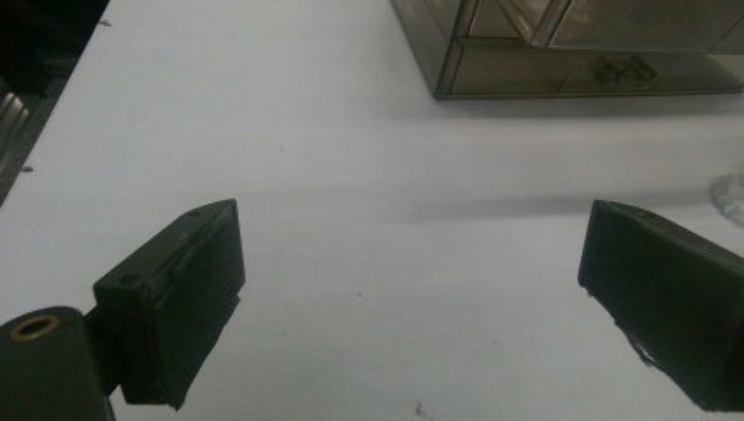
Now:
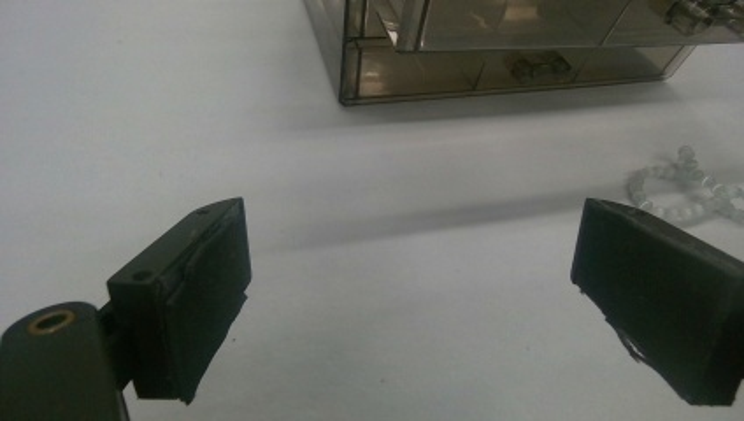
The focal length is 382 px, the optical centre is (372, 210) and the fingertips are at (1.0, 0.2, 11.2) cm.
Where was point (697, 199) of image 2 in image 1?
out of view
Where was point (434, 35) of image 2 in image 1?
[561, 34]
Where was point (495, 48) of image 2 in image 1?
[609, 49]
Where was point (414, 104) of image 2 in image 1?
[500, 102]
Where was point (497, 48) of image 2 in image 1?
[610, 49]
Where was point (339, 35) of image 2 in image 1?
[446, 33]
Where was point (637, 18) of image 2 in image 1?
out of view
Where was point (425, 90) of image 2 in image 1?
[511, 89]
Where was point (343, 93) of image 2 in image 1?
[439, 88]
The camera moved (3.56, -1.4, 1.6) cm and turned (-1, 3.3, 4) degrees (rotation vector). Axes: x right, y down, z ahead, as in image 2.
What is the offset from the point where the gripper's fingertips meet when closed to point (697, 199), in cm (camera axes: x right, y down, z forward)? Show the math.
In image 1: out of view, so can't triangulate
Estimated depth ≈ 19.4 cm
Right of the camera ≈ 16.7 cm
Down from the camera ≈ -0.6 cm
Offset = (right, down, depth) − fingertips = (16.7, -0.6, 19.4) − (1.0, 0.2, 11.2) = (15.7, -0.8, 8.2) cm
Between the fingers? no
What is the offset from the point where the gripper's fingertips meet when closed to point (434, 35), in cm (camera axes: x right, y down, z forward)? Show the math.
In image 1: (561, 34)
Lens distortion: small
Without the rotation = (561, 34) rotated by (1, -3.3, -4) degrees = (523, 19)
Shift in x = 523 − 434 = 89 px
Pixels from centre = 523 − 372 = 151 px
Depth = (focal length × move right − pixels from centre × move ahead) ÷ shift = (382 × 3.56 − 151 × 1.6) ÷ 89 = (1359.92 − 241.6) ÷ 89 = 1118.32 ÷ 89 = 12.6 cm
Right of the camera = (x − centre x) × depth ÷ focal length = (434 − 372) × 12.6 ÷ 382 = 2.0 cm
Down from the camera = (y − centre y) × depth ÷ focal length = (35 − 210) × 12.6 ÷ 382 = -5.8 cm
Offset = (right, down, depth) − fingertips = (2.0, -5.8, 12.6) − (1.0, 0.2, 11.2) = (1.0, -6.0, 1.4) cm
Between the fingers? no
